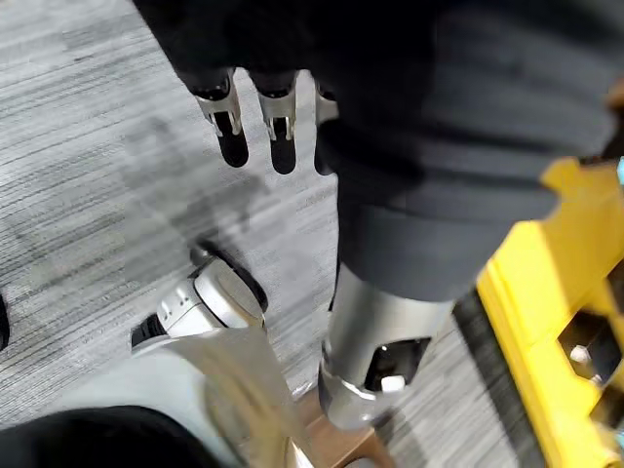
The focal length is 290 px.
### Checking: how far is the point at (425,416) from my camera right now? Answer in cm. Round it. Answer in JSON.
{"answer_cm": 75}

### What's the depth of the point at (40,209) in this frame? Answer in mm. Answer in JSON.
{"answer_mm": 505}

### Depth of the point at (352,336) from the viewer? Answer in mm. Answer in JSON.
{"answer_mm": 99}

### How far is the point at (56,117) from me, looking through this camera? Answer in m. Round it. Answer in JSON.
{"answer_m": 0.51}

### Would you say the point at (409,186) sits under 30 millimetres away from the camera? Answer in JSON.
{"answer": false}

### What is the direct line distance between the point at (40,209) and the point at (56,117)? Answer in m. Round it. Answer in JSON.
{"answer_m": 0.16}

